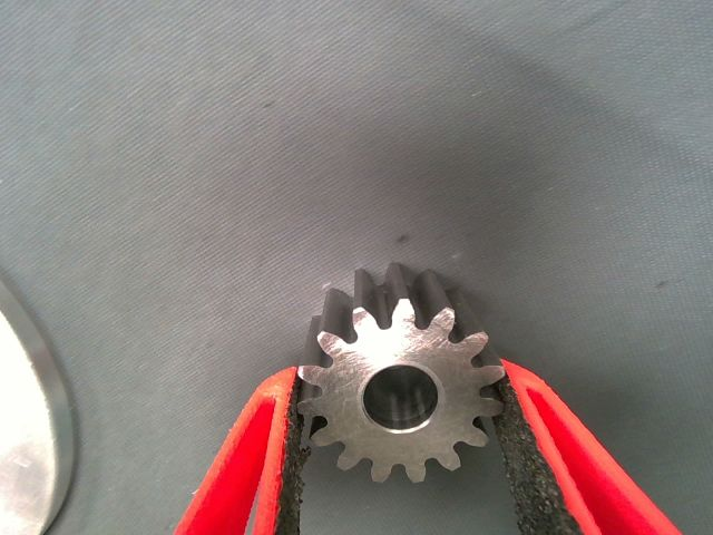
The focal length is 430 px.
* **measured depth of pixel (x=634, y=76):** 92mm
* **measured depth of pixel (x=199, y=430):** 118mm
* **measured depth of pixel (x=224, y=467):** 68mm
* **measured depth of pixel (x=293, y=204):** 100mm
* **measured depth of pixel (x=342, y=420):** 85mm
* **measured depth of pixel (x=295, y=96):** 93mm
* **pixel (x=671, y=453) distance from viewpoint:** 121mm
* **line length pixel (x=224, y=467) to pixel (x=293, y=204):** 57mm
